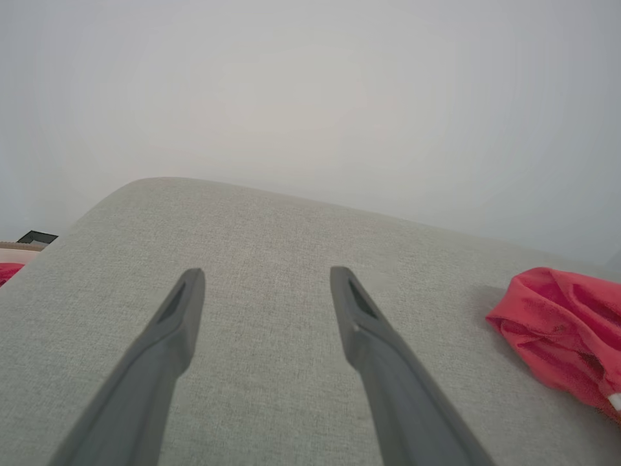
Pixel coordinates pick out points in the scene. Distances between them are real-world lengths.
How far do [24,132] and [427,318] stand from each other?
2.621 feet

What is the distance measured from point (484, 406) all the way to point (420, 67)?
1.586ft

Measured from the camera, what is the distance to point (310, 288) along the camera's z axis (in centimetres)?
29.2

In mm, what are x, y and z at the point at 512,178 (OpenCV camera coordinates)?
(386, -106, 647)

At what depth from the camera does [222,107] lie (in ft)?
1.798

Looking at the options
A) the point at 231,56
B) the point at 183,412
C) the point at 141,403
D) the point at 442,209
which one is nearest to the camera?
the point at 141,403

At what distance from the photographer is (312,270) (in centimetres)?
31.1

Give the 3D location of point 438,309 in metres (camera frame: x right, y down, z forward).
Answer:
(0.113, 0.067, 0.297)

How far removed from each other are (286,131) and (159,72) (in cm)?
24.3

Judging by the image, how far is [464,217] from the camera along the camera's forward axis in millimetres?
692

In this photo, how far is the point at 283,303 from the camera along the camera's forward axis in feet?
0.894

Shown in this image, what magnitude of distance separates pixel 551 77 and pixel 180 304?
675 mm

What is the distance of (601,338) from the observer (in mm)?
238

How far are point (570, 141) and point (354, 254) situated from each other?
530mm

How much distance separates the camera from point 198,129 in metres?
0.572

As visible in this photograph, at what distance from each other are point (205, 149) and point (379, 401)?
0.607 meters

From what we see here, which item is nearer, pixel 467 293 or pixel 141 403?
pixel 141 403

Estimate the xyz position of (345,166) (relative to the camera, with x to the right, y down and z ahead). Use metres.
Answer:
(0.066, -0.130, 0.624)

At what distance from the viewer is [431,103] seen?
555 millimetres

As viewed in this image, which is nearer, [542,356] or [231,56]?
[542,356]

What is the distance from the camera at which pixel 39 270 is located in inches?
10.42

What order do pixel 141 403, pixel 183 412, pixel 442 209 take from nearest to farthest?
pixel 141 403
pixel 183 412
pixel 442 209

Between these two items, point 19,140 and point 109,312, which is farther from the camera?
point 19,140
